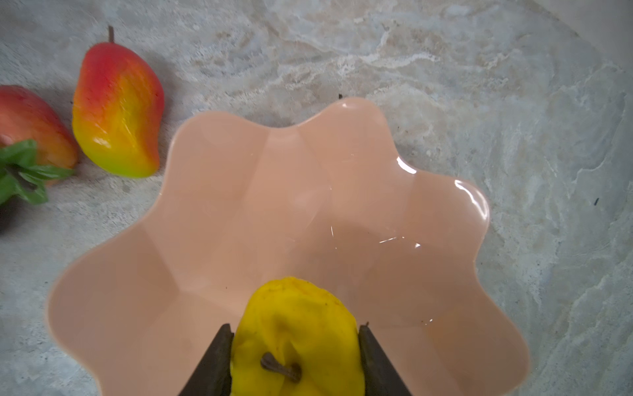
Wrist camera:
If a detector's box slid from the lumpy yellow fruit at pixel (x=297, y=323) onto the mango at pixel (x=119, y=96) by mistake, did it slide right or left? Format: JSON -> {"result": "left"}
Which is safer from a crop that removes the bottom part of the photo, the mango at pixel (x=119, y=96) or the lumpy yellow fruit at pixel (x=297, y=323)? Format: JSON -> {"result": "the mango"}
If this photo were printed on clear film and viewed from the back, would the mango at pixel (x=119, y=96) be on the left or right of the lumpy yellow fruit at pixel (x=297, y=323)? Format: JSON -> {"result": "right"}
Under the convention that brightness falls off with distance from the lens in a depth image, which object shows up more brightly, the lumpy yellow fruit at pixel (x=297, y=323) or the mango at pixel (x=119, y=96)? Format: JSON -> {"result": "the lumpy yellow fruit"}
